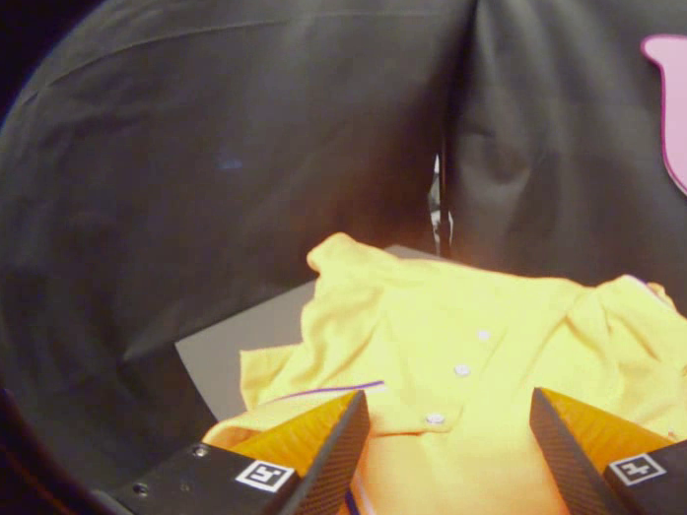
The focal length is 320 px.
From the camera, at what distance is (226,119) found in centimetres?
29.5

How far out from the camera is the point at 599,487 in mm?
42

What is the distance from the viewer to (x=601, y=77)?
0.265m

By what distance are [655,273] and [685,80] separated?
334mm

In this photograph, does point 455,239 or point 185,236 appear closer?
point 185,236

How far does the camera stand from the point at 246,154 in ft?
1.053

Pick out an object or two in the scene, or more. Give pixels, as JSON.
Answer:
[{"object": "yellow polo shirt", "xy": [457, 354]}]

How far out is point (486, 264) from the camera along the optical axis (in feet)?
1.656

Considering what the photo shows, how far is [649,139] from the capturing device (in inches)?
9.82

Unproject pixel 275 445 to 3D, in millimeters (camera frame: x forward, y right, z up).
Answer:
(98, -32, -75)

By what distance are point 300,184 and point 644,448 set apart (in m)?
0.376

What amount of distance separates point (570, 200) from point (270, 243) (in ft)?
1.375

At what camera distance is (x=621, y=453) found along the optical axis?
5.3cm

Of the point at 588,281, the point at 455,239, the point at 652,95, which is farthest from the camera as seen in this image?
the point at 455,239

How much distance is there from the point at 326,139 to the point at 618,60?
0.406 meters

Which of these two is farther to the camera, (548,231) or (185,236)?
(548,231)

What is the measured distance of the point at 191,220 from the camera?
327 mm

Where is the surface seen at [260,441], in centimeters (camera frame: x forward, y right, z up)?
(10.0, -3.8, -7.6)
